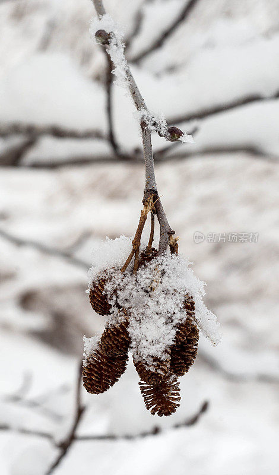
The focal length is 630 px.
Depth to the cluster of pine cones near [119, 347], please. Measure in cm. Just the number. 15.4
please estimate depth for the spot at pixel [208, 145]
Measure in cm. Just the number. 35.1
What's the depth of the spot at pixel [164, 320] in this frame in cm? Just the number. 15.3
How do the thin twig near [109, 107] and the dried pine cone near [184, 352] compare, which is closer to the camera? dried pine cone
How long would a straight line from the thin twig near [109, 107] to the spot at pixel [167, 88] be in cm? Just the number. 8.4
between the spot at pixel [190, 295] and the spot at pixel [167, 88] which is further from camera spot at pixel [167, 88]
